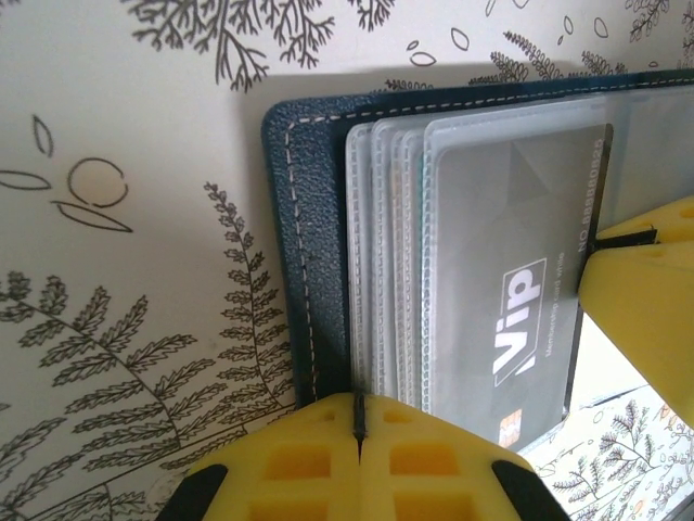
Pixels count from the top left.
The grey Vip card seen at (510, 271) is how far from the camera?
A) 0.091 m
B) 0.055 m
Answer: A
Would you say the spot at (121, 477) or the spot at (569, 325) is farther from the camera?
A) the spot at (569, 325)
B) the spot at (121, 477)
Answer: A
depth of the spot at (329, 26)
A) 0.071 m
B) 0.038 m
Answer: A
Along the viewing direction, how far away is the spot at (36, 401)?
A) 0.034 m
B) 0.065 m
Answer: B
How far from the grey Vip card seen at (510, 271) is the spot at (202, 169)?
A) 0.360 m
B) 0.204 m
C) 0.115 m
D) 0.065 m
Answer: D
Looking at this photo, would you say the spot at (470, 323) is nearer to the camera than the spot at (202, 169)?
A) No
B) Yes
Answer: A
